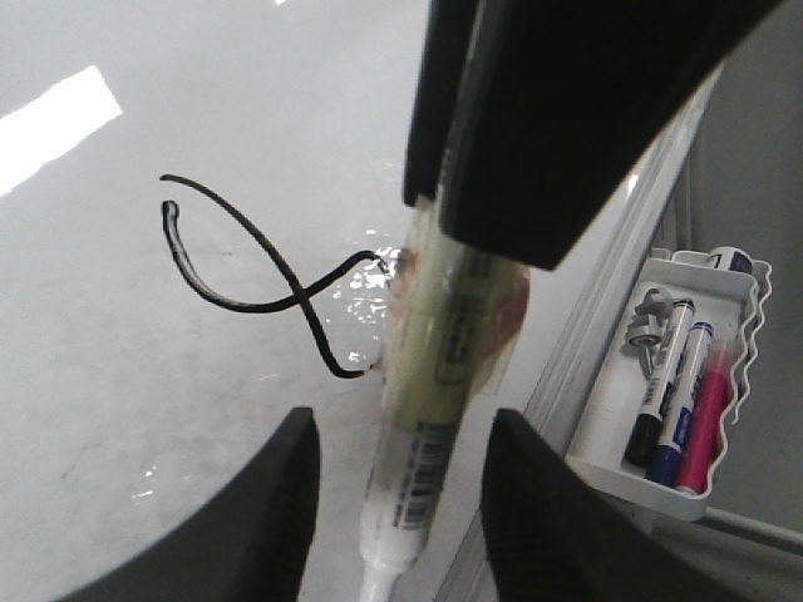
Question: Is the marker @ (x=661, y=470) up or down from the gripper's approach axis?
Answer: down

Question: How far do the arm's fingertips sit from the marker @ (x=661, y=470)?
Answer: 32.0 cm

